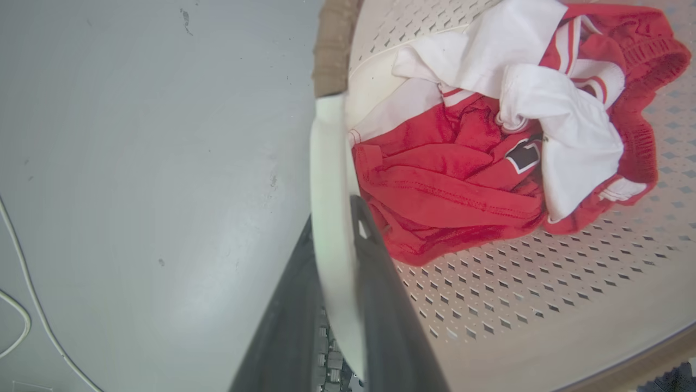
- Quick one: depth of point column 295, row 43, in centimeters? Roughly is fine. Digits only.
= 44
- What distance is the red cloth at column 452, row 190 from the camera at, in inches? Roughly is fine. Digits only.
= 9
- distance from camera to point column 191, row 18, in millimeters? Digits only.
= 425
